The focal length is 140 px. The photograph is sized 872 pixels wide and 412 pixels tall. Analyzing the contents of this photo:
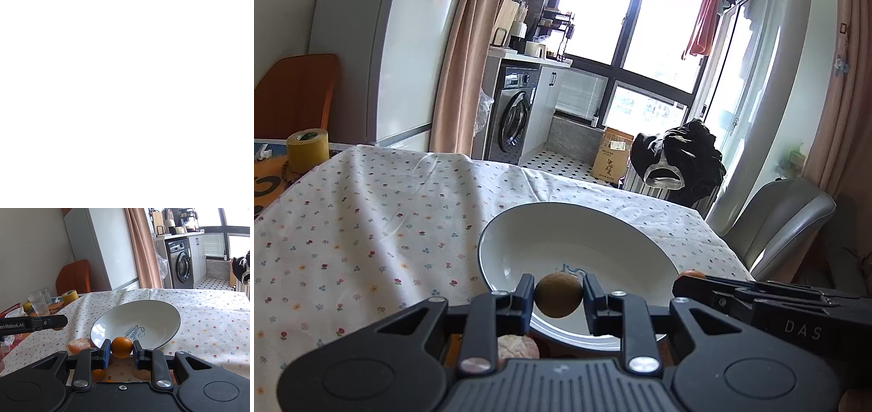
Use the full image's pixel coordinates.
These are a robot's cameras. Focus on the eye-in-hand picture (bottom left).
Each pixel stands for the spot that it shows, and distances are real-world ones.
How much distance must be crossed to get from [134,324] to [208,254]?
2.753 m

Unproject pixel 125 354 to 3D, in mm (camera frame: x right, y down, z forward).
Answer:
(1, 42, 131)

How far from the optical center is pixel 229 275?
6.551ft

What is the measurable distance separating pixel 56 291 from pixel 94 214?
2.890ft

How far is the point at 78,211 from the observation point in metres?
0.962

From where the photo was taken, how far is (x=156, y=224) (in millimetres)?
1487

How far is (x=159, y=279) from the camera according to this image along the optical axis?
141.3 cm

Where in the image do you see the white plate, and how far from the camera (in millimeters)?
[158, 314], 355 millimeters

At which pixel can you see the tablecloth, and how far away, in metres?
(213, 320), 0.299 metres

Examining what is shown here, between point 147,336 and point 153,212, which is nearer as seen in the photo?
point 147,336

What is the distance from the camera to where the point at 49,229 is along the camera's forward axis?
1.160 meters

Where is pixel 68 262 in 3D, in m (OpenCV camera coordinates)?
(-0.617, -0.516, 1.397)

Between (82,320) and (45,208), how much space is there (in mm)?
1455

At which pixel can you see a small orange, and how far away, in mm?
[122, 347], 130 mm

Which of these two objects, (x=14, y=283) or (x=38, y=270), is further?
(x=38, y=270)

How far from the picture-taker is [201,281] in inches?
89.97

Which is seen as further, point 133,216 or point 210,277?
point 210,277

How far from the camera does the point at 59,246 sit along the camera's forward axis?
4.228 ft

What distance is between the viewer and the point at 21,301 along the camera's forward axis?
3.739 ft

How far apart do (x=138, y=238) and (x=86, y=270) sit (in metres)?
0.559
